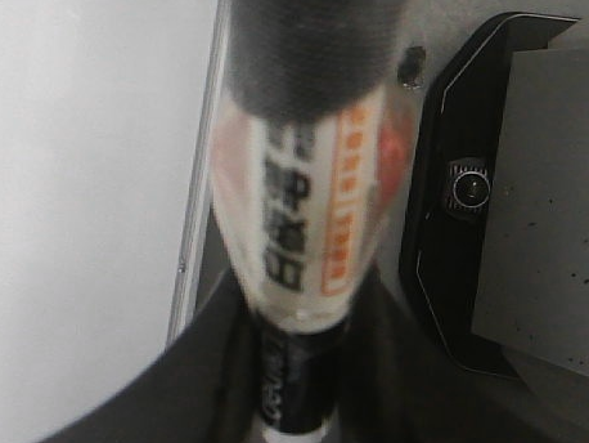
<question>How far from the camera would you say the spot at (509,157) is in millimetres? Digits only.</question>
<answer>791</answer>
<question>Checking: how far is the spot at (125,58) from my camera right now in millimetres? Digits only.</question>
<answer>321</answer>
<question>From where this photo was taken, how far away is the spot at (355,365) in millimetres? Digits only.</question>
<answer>101</answer>
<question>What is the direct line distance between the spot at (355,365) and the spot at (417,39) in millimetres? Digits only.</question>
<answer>988</answer>
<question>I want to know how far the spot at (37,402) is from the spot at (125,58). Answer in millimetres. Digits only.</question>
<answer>177</answer>
